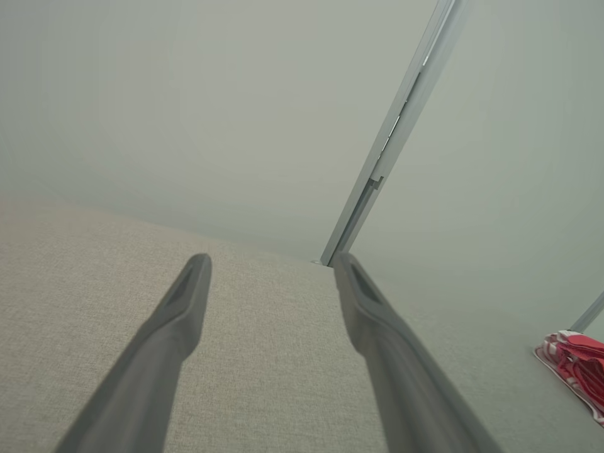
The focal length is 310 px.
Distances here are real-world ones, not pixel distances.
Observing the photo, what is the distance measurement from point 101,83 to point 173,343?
68.2 cm

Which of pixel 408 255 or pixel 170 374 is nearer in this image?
pixel 170 374

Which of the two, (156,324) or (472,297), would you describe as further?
(472,297)

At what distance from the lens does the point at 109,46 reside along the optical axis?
55.0 cm

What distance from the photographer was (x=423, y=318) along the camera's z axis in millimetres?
460

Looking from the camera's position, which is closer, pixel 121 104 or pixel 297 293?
pixel 297 293

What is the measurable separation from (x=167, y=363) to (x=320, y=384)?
0.230 m

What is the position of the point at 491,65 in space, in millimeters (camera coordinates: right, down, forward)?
(422, -359, 722)

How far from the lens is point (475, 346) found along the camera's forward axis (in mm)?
441

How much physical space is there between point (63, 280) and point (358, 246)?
0.703 metres

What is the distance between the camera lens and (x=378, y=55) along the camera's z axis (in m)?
0.667

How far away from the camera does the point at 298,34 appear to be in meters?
0.617

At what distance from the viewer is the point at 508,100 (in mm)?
762

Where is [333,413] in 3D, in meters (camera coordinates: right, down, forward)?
(0.026, 0.150, 0.242)

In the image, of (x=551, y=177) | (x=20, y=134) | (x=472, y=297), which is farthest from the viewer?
(x=472, y=297)

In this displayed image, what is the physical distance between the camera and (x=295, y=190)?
74.9 cm

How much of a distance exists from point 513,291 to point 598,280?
1.054 ft

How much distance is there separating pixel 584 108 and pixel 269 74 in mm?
786

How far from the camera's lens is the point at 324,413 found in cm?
23.9

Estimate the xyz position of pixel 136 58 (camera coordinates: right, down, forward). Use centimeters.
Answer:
(-30.9, -31.6, 56.8)

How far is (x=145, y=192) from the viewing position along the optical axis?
67.2cm

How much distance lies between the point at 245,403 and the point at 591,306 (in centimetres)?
139.6

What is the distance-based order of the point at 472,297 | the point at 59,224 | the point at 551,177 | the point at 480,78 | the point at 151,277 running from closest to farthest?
the point at 151,277
the point at 59,224
the point at 480,78
the point at 551,177
the point at 472,297
